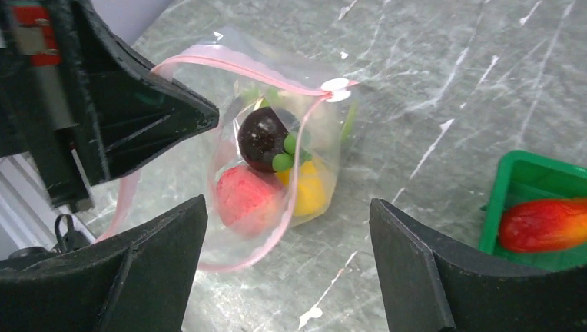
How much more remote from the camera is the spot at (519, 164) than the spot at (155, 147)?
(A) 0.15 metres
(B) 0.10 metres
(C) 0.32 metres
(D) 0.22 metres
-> A
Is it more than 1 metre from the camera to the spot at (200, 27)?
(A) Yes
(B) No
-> B
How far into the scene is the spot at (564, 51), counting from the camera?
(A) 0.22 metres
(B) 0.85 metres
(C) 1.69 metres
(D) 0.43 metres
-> D
